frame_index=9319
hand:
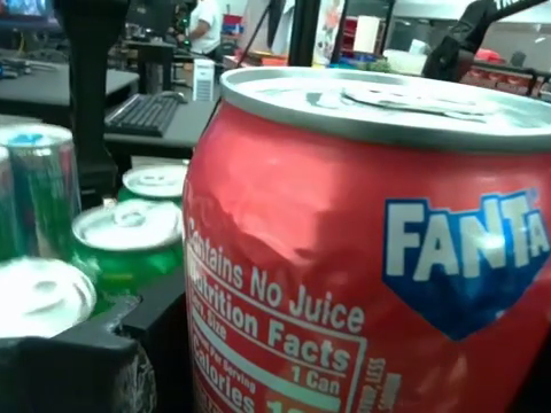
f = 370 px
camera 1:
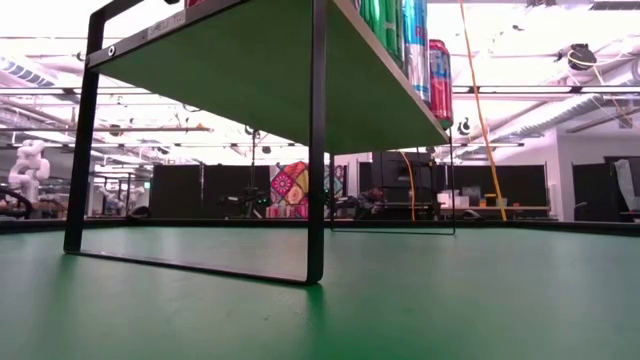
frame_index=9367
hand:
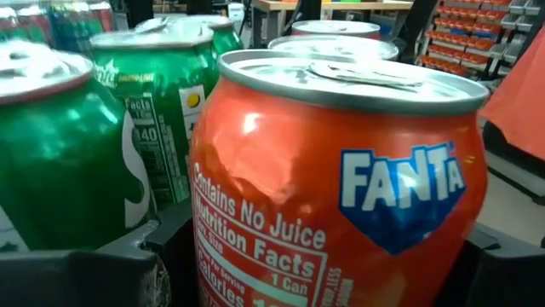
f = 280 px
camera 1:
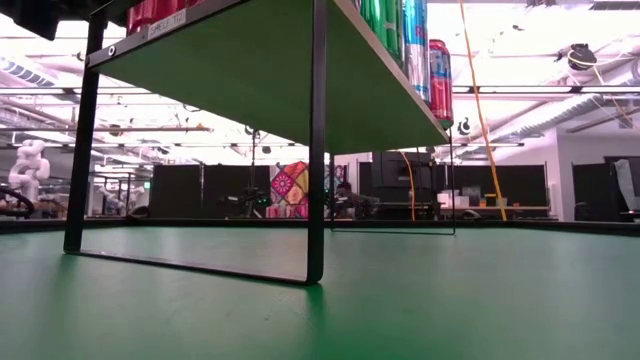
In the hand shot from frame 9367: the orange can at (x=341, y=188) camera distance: 0.04 m
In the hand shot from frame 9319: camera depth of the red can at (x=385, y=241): 0.05 m
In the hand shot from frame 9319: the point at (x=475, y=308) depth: 0.05 m
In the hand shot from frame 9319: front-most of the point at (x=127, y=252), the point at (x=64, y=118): the point at (x=127, y=252)
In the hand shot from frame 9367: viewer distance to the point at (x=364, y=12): 2.36 m
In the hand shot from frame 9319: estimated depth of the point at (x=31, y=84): 1.11 m
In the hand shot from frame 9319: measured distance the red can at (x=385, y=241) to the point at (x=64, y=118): 1.14 m
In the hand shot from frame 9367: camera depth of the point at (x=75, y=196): 0.07 m
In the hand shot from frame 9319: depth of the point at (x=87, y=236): 0.18 m
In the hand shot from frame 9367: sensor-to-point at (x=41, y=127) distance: 0.07 m
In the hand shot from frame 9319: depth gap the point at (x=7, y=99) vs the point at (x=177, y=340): 0.88 m
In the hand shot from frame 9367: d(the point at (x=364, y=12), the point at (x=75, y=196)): 2.73 m
